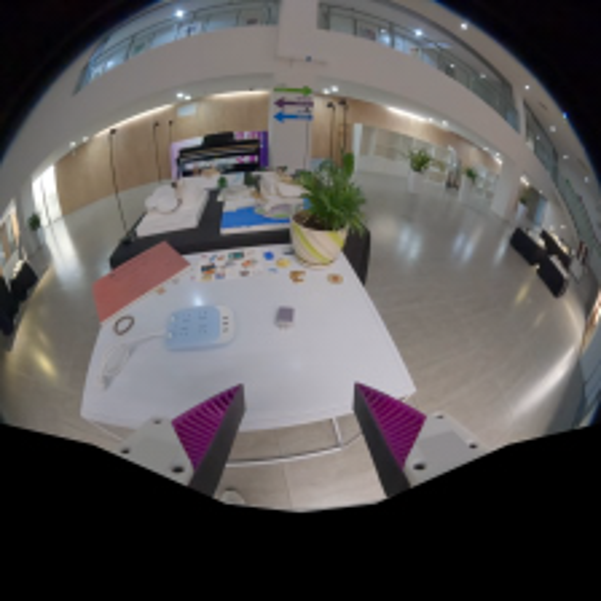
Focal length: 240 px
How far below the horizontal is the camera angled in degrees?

44 deg.

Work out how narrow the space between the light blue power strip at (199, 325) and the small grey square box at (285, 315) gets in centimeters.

10.8 cm.

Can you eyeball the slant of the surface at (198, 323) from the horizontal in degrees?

4 deg.

